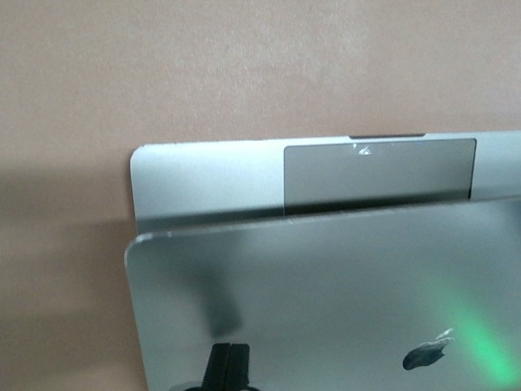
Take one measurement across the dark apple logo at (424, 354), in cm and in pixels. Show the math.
Real size ≈ 3.7 cm
Edge pixels: (403, 367), (452, 340)
Size in the image = √((452 − 403)² + (367 − 340)²) = 56 px
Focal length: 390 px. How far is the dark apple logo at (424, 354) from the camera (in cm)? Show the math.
Depth = focal length × real size ÷ size in the image = 390 × 3.7 ÷ 56 = 25.8 cm
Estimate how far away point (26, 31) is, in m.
0.178
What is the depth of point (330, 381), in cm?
23.0
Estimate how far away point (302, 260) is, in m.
0.177
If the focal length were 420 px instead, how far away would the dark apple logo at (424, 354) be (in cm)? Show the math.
Depth = focal length × real size ÷ size in the image = 420 × 3.7 ÷ 56 = 27.8 cm
